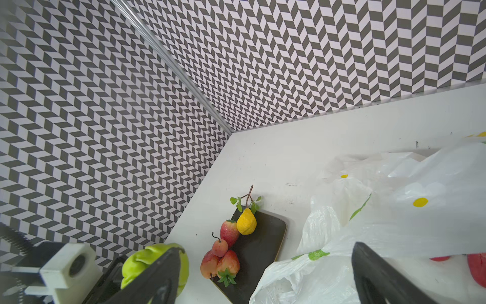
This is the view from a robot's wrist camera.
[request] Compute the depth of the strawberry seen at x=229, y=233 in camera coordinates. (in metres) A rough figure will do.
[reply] 0.43 metres.
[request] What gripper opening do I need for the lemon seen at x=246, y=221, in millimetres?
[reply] 47 millimetres.
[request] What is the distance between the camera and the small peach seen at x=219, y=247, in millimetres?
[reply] 412 millimetres.
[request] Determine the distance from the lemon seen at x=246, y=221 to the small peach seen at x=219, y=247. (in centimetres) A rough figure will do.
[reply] 9 centimetres.
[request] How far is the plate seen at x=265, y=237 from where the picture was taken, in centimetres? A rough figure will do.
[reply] 41 centimetres.
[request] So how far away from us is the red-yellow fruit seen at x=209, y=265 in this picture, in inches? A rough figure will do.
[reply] 16 inches.
